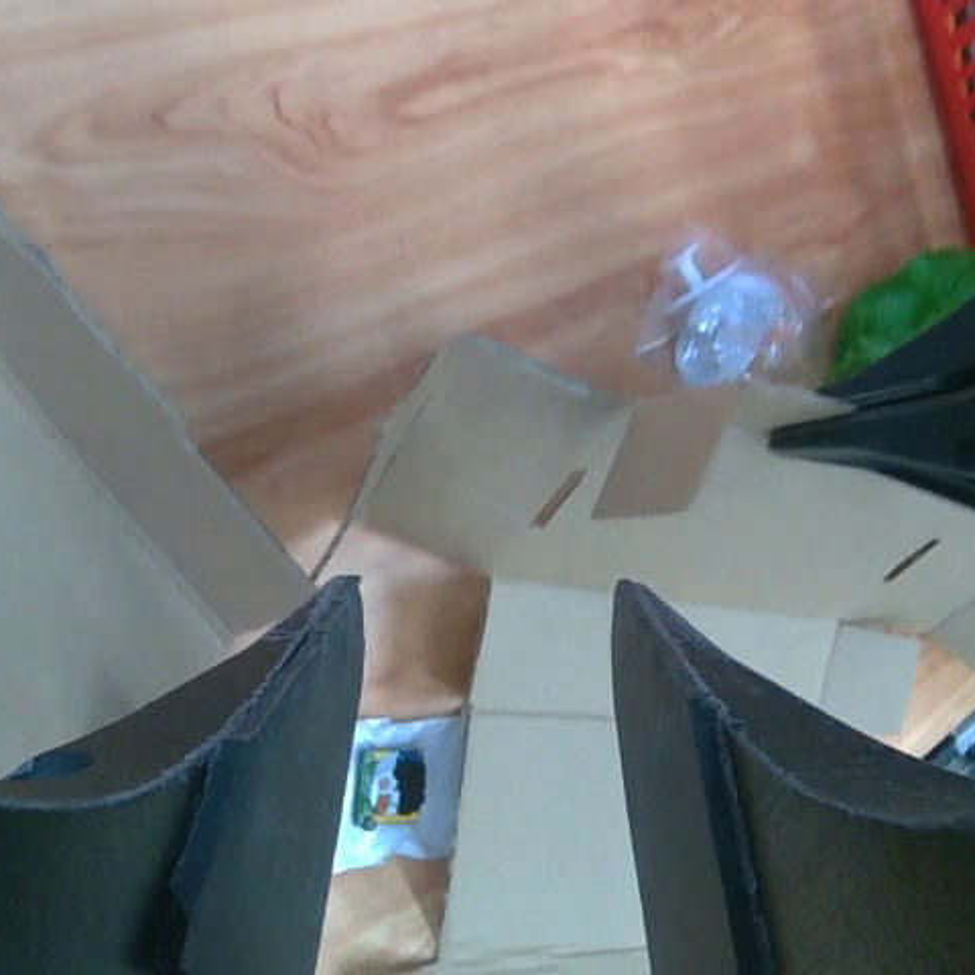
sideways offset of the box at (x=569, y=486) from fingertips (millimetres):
right: 25
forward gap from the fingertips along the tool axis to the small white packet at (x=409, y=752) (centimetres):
4.3
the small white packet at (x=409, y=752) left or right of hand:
left
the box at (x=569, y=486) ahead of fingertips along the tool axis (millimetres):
97
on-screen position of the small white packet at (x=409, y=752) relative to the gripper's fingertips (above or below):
below
